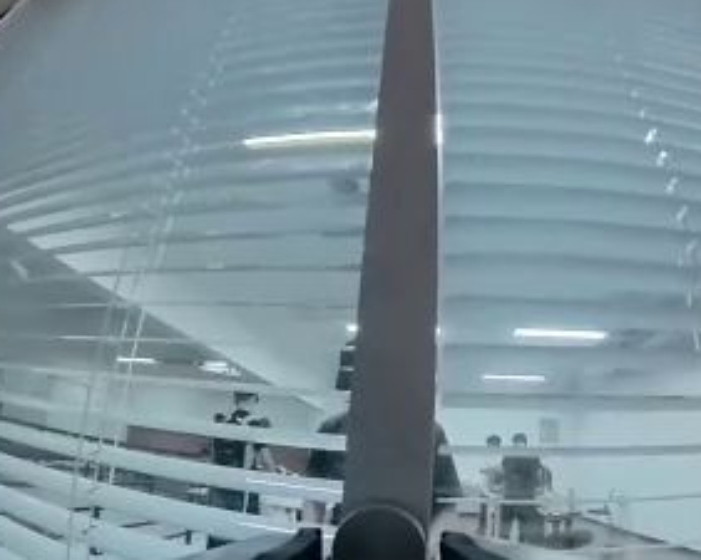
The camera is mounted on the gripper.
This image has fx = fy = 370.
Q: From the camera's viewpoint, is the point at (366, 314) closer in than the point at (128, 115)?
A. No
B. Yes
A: B.
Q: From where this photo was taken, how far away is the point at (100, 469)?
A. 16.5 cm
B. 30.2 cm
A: A.
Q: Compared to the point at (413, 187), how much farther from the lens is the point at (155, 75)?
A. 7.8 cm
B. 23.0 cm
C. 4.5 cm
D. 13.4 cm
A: D.
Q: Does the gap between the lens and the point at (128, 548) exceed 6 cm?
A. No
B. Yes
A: B.
